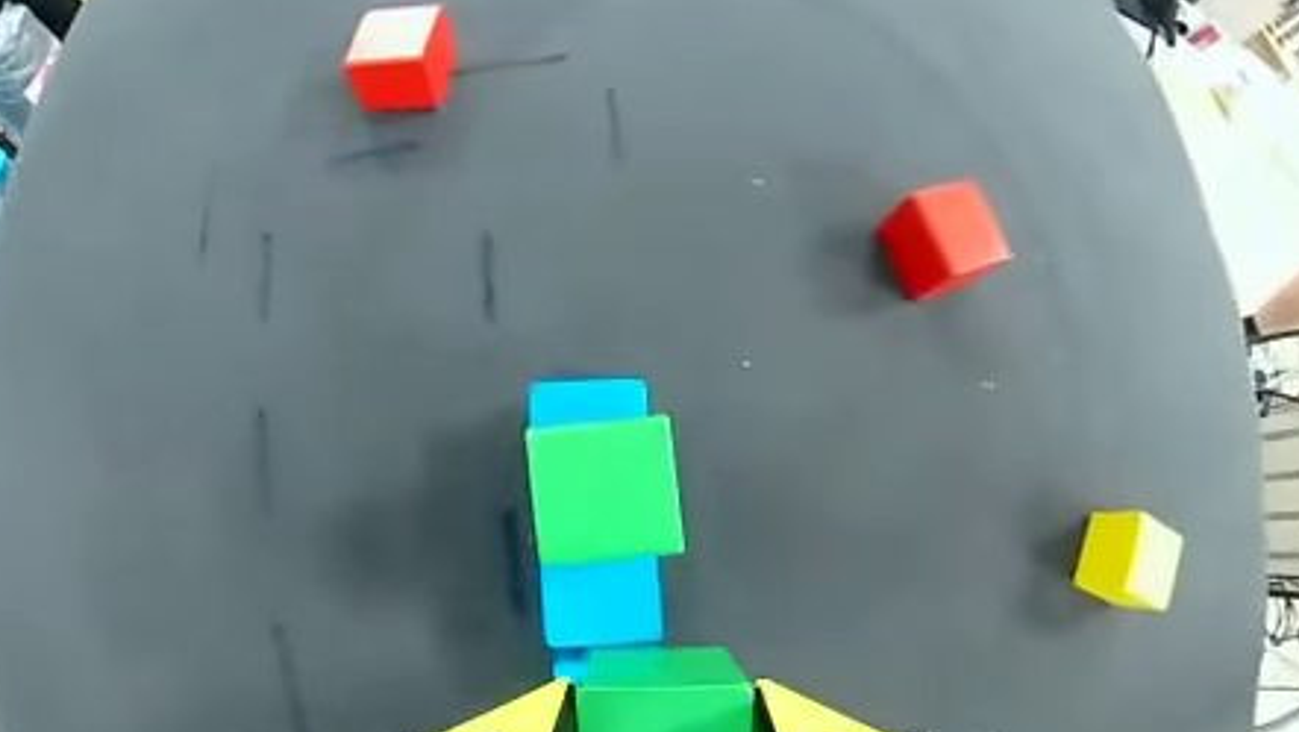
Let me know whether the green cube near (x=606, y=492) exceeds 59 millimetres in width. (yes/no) no
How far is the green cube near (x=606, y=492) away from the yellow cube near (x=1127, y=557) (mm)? 187
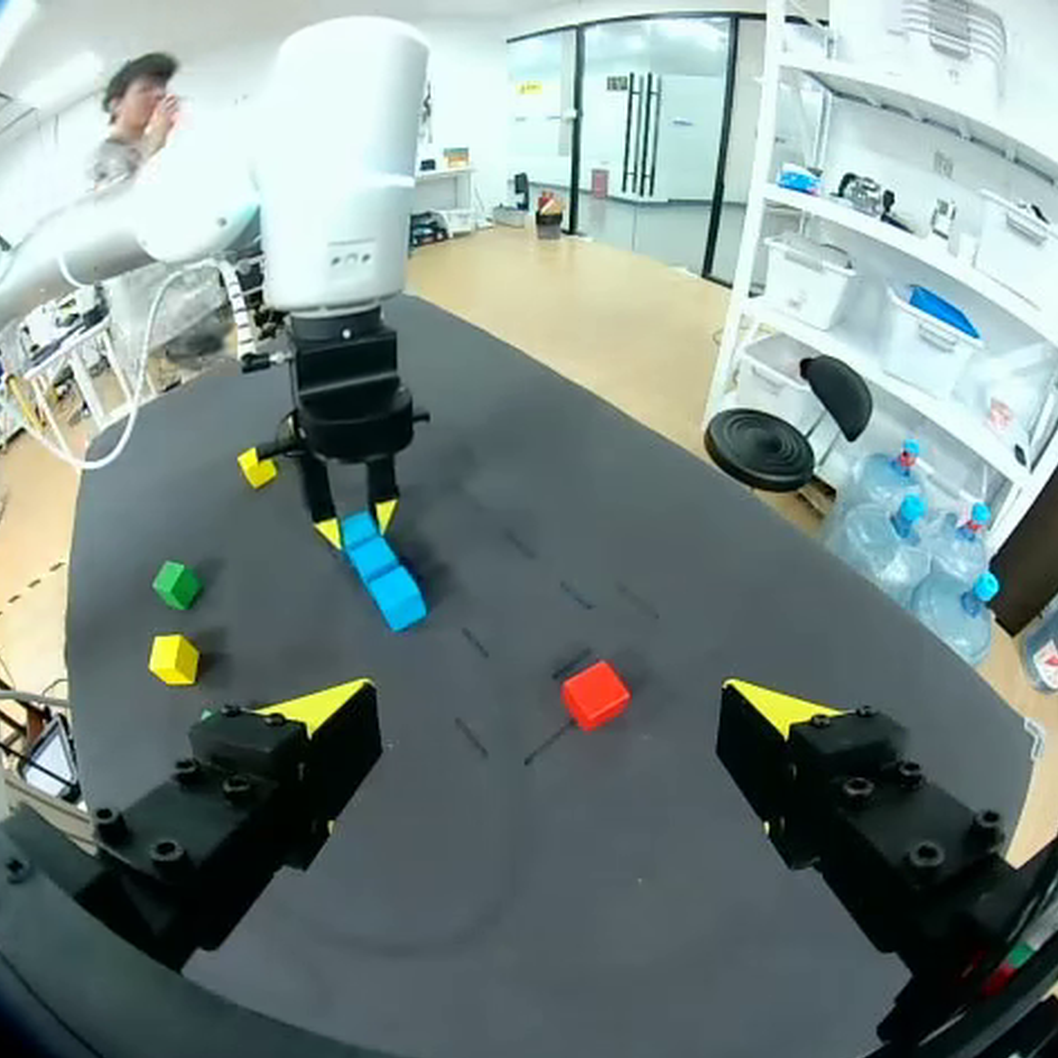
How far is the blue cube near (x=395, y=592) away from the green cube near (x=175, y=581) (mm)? 221
